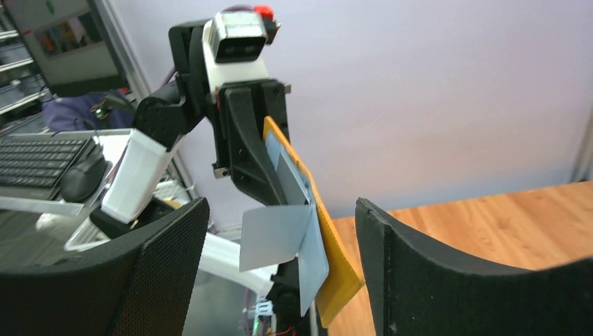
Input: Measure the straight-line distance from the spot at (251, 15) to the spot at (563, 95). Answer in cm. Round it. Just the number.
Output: 78
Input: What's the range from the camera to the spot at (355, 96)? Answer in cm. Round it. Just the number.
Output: 69
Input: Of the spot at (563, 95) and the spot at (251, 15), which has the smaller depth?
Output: spot at (251, 15)
